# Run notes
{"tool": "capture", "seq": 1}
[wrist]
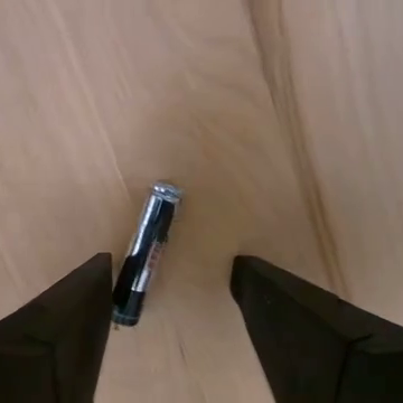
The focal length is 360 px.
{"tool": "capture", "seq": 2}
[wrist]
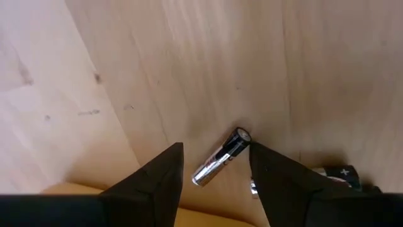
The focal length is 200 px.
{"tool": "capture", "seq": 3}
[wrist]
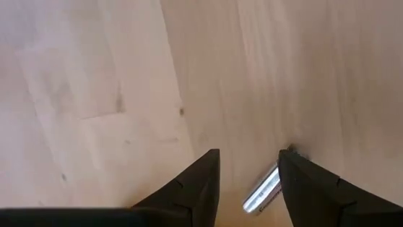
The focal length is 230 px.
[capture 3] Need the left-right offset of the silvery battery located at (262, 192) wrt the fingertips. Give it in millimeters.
right: 8 millimetres

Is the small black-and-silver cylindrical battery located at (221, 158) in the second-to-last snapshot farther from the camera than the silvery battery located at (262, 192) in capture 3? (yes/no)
no

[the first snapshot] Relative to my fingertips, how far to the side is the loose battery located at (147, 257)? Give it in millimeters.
left: 11 millimetres

